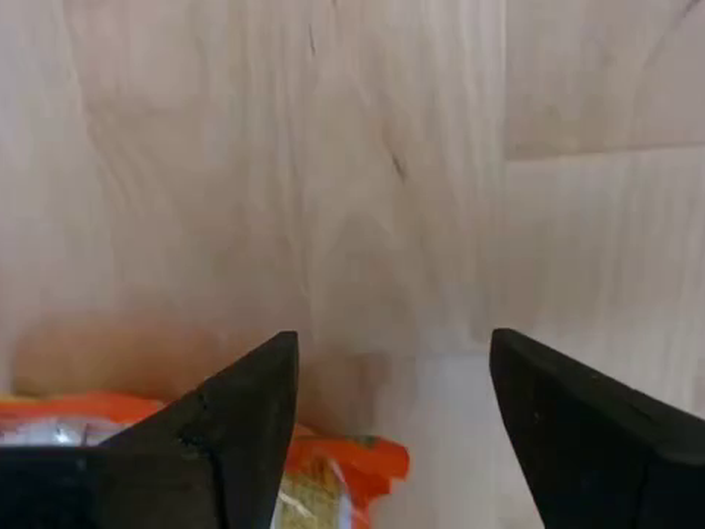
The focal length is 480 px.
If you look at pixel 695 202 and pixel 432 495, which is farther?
pixel 432 495

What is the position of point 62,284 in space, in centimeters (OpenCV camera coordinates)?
(-7.2, 0.5, 11.6)

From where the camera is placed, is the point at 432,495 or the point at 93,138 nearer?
the point at 93,138

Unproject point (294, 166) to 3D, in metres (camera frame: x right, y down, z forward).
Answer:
(-0.013, -0.022, 0.106)

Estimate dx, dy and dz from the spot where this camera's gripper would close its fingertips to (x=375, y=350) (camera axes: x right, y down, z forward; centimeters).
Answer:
(-0.4, 0.2, 0.8)

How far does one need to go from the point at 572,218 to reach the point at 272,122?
2.74 inches

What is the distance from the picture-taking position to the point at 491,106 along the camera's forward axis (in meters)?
0.101

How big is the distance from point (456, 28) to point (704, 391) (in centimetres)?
10.4

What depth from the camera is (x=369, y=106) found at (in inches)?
4.01

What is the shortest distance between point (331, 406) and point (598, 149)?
87 millimetres

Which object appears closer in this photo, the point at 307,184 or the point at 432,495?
the point at 307,184

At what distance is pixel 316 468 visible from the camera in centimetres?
9.8

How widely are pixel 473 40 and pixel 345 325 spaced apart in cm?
6.9

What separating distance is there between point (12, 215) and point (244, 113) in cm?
6.2

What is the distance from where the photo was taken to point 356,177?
0.106 metres

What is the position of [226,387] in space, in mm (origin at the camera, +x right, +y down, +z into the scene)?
(-20, 19, 74)

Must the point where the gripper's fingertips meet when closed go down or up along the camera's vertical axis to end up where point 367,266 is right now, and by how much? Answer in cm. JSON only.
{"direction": "up", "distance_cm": 1.9}

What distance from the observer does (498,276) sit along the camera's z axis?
111mm

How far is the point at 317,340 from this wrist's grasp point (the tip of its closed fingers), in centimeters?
1.9

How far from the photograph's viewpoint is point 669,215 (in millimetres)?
105

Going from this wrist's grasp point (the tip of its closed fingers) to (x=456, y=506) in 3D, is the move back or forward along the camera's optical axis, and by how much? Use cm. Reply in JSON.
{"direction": "forward", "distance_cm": 1.9}

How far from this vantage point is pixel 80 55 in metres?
0.102

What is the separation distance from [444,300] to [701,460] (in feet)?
0.213

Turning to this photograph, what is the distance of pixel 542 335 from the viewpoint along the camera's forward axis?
0.374ft

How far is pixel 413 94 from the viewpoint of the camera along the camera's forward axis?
10.1cm
